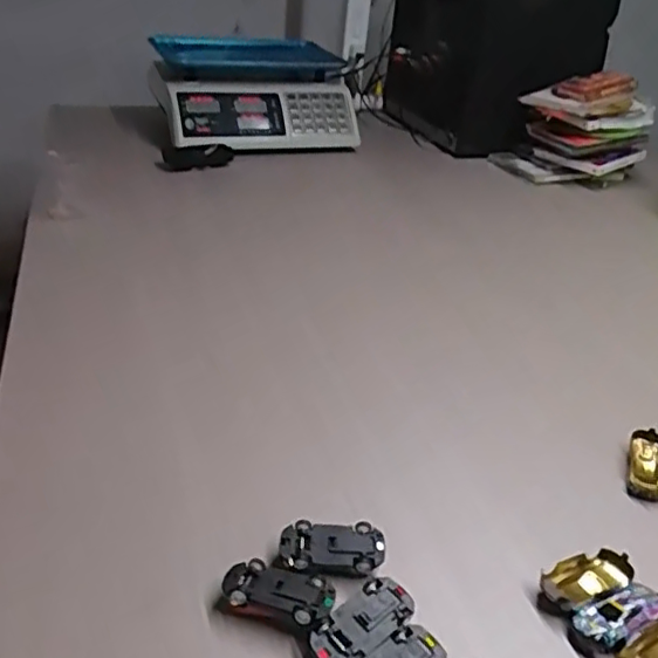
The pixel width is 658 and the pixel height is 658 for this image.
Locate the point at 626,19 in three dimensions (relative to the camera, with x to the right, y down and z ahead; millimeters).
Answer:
(886, -921, 2010)

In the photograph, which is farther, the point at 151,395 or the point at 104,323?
the point at 151,395

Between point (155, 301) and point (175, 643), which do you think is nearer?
point (175, 643)

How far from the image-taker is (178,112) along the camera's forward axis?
111.9 cm

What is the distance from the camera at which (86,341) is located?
1.20 meters

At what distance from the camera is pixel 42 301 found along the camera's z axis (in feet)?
3.68

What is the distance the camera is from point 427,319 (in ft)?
4.52

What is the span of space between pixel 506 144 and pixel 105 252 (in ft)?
2.46

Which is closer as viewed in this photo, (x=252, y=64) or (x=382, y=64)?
(x=252, y=64)

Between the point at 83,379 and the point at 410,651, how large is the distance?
38.76 inches

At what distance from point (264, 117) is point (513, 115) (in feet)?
1.51

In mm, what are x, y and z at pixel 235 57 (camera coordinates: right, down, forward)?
(-166, -484, 1209)

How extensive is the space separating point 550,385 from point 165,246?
78.6 centimetres

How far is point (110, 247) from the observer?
3.580 ft

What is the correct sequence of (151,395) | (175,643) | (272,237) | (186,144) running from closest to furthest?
(175,643) → (186,144) → (272,237) → (151,395)

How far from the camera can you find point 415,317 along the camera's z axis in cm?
138.1

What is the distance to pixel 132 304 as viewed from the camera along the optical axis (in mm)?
1208

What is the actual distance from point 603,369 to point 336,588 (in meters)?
1.08

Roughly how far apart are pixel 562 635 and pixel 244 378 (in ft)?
3.44

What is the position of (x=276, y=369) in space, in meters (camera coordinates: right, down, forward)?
(-0.109, 0.085, 1.420)

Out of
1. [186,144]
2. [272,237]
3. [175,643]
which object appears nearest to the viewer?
[175,643]

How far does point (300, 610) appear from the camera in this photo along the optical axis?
37.8 centimetres

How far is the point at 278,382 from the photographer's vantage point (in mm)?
1431
